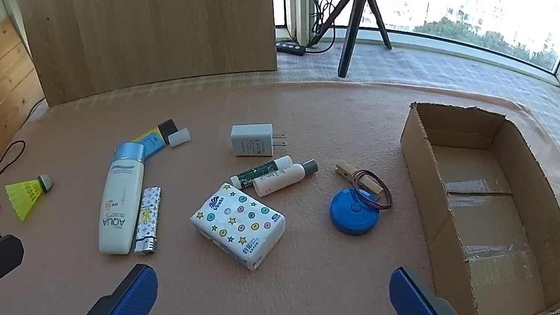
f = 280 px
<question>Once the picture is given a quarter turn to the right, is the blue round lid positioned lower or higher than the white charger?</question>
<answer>lower</answer>
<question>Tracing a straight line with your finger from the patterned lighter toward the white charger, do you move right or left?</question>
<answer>right</answer>
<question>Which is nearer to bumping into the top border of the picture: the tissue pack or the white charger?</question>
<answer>the white charger</answer>
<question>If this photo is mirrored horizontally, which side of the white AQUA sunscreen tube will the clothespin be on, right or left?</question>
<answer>left</answer>
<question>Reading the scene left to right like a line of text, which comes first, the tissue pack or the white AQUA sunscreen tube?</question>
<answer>the white AQUA sunscreen tube</answer>
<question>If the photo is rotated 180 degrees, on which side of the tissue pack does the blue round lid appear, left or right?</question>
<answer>left</answer>
